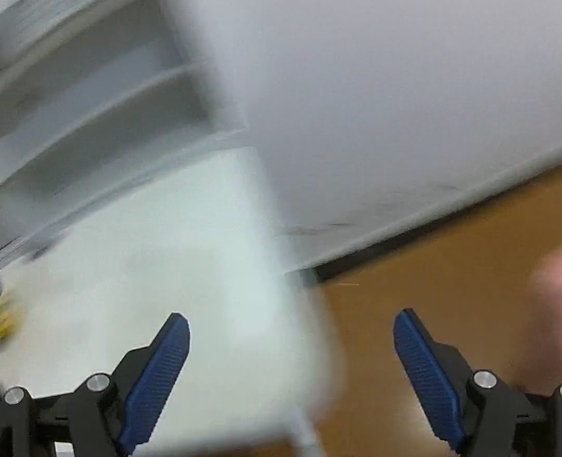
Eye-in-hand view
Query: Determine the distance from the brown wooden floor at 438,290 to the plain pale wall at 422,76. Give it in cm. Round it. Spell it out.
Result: sixty-four centimetres
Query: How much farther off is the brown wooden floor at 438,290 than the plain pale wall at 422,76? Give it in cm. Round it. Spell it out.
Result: twenty-three centimetres
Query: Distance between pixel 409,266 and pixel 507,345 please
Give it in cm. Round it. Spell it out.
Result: forty-three centimetres
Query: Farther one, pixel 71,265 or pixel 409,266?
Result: pixel 409,266
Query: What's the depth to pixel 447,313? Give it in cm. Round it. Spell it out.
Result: eighty-five centimetres
